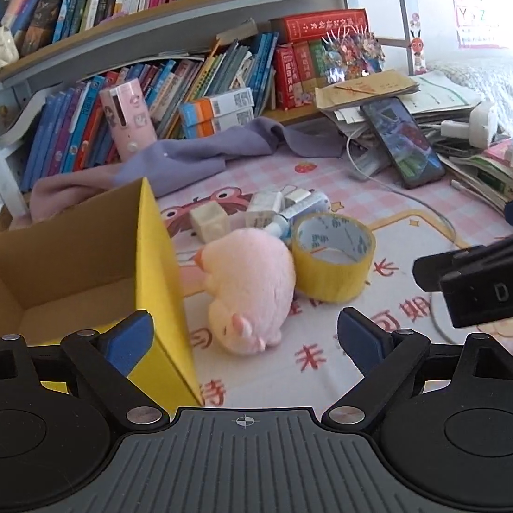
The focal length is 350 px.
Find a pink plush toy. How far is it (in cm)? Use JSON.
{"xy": [246, 286], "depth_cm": 27.2}
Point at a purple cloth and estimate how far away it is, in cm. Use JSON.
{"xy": [199, 155], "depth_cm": 60.5}
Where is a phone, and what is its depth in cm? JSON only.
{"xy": [400, 142], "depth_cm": 46.8}
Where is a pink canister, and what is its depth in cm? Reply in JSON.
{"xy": [128, 119], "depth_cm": 59.5}
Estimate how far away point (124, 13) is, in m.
0.53
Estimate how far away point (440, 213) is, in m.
0.38
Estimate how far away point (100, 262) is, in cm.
38.6
